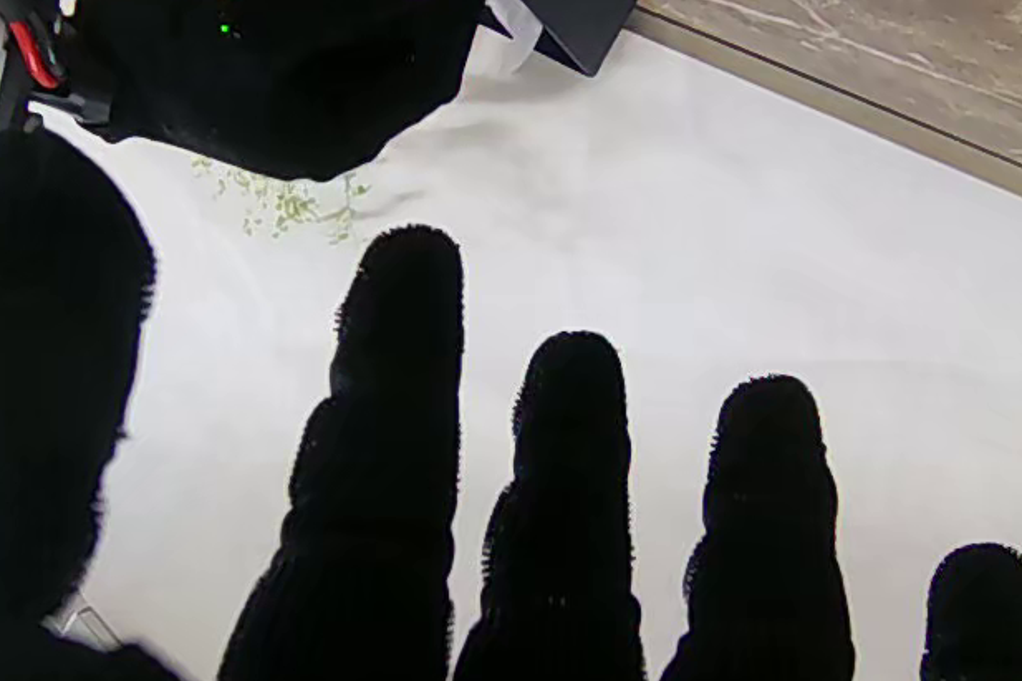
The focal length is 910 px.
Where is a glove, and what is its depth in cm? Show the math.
Pixel: (279, 70)
Opposite edges: (111, 107), (481, 1)
Apparent span = √((481 − 111)² + (107 − 1)²) = 385 px
Actual span ≈ 13.0 cm
Depth = focal length × actual span / apparent span = 910 × 13.0 / 385 = 30.7 cm
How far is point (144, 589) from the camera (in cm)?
76.9
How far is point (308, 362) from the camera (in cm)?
73.0
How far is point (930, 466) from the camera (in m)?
0.530
